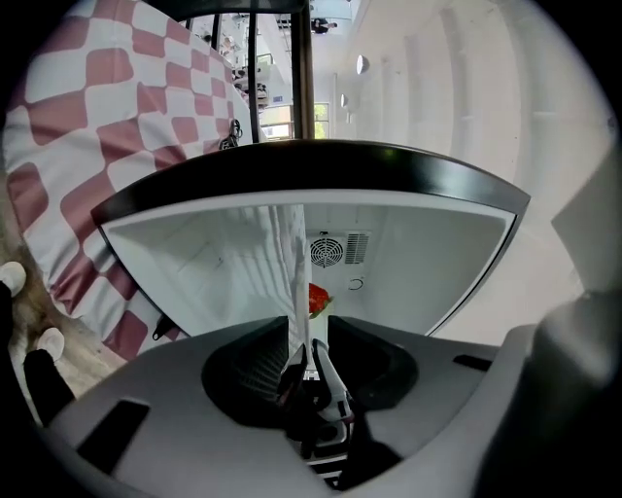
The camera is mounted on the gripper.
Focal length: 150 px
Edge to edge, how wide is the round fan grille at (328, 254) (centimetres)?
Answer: 7.2 centimetres or so.
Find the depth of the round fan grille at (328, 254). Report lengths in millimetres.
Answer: Maybe 325 millimetres.
